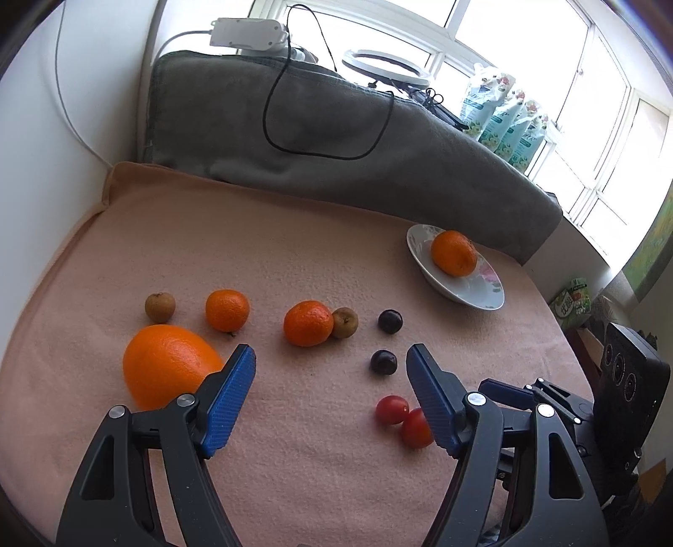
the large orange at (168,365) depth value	11.1 centimetres
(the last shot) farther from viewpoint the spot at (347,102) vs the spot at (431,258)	The spot at (431,258)
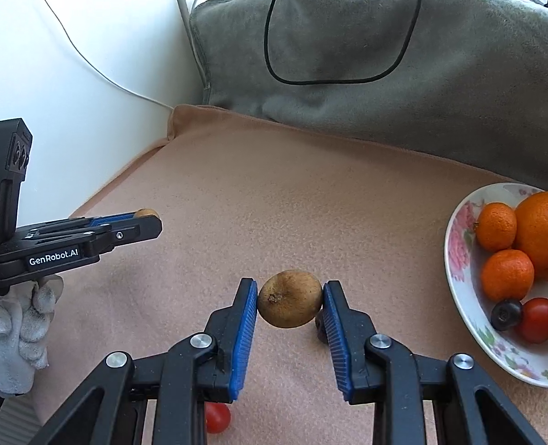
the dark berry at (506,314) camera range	12.1 centimetres
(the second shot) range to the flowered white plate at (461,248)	16.8 centimetres
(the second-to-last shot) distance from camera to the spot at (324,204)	38.1 centimetres
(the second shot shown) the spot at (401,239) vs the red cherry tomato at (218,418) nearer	The red cherry tomato at (218,418)
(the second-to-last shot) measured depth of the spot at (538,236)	45.7 centimetres
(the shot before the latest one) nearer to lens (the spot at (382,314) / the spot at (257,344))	The spot at (257,344)
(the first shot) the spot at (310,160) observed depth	32.6 centimetres
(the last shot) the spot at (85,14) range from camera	23.7 centimetres
